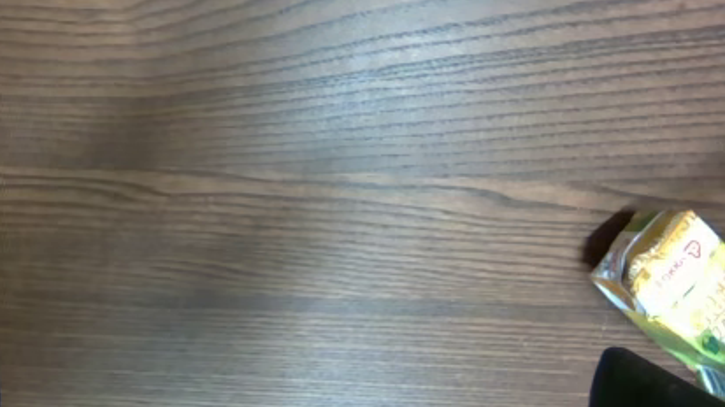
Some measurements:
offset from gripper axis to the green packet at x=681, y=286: 8 inches to the right; 4 inches down.
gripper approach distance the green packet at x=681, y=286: 6 inches.
